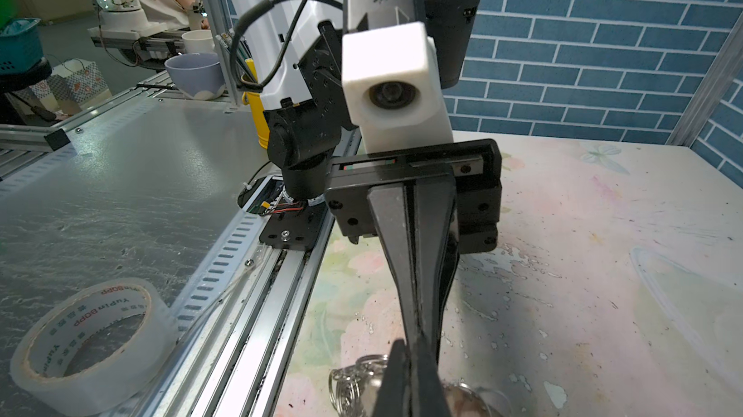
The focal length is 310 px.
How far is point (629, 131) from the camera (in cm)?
71.9
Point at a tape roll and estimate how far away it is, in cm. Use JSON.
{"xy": [82, 395], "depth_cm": 23.6}
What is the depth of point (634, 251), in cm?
42.5
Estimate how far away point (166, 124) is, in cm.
61.9
